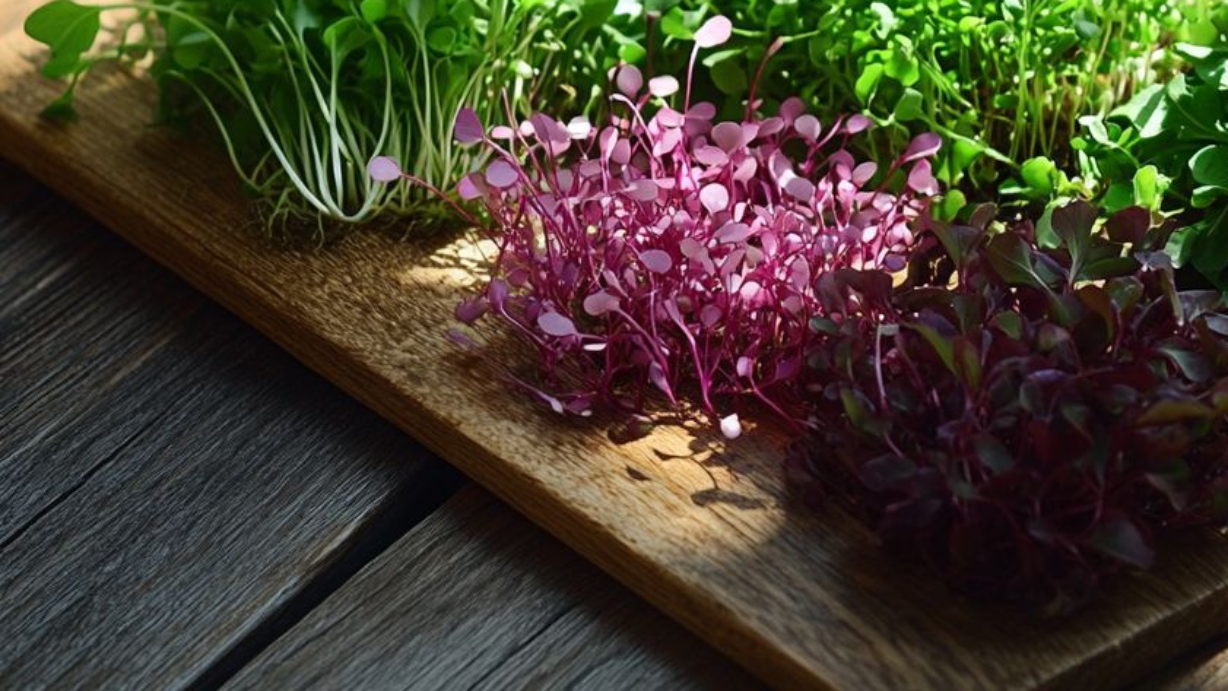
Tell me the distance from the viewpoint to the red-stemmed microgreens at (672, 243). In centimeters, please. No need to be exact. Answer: The red-stemmed microgreens at (672, 243) sits about 51 centimeters away.
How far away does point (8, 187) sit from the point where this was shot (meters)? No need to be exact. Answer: About 0.57 meters from the camera.
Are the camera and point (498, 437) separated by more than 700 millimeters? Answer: Nope
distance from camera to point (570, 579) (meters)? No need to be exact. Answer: The depth is 0.49 meters.
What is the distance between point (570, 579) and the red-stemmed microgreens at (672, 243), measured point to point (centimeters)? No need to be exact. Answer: Looks like 6 centimeters.
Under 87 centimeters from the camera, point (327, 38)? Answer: Yep
